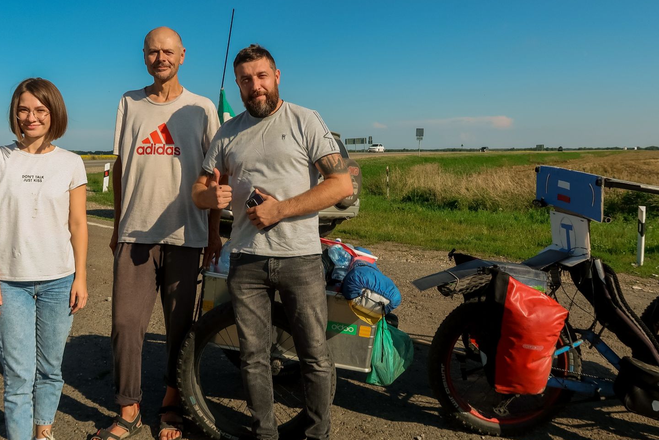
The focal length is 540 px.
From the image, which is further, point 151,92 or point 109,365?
point 109,365

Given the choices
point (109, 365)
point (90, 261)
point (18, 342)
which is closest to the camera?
point (18, 342)

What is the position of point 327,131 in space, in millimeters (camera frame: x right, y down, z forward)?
(-13, -454, 2787)

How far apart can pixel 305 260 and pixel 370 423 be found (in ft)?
4.27

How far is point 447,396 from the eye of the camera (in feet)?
10.7

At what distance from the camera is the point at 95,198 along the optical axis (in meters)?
15.6

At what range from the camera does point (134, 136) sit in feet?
10.1

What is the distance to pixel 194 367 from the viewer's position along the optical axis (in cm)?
308

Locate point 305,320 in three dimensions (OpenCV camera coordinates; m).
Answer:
(-0.12, 0.51, 2.73)

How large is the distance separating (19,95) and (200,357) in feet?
5.52

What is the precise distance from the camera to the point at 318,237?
9.47 feet

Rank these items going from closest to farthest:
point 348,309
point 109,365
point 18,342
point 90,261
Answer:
point 18,342 < point 348,309 < point 109,365 < point 90,261

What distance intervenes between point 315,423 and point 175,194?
150 centimetres

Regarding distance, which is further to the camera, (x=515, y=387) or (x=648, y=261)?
(x=648, y=261)

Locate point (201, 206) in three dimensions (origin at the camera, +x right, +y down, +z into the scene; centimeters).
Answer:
(-68, -7, 287)

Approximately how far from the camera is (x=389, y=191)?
62.5ft

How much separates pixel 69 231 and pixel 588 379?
3.10 meters

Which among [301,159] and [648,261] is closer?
[301,159]

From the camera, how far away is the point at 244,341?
9.12ft

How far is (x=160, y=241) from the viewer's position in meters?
3.09

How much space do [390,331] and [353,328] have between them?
0.93 feet

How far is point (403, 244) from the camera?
9.41 metres

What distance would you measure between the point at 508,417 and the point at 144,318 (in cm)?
227
